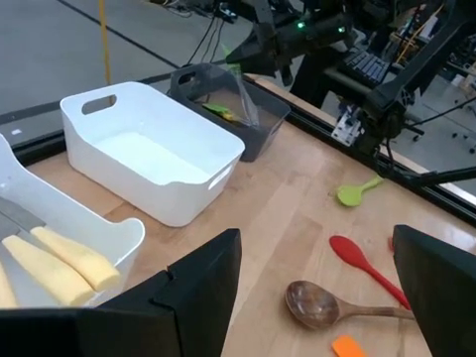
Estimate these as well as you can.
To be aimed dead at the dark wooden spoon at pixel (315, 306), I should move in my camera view down.
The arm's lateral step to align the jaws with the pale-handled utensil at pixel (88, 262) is 14.7 centimeters to the left.
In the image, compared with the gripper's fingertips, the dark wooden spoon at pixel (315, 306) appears lower.
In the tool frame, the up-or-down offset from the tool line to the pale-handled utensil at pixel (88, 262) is 7.4 centimeters down.
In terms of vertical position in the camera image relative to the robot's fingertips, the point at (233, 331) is further down.
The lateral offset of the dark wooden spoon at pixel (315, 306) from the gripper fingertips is 2.4 centimeters to the right.
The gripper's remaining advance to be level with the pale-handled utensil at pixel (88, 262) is 9.3 centimeters.
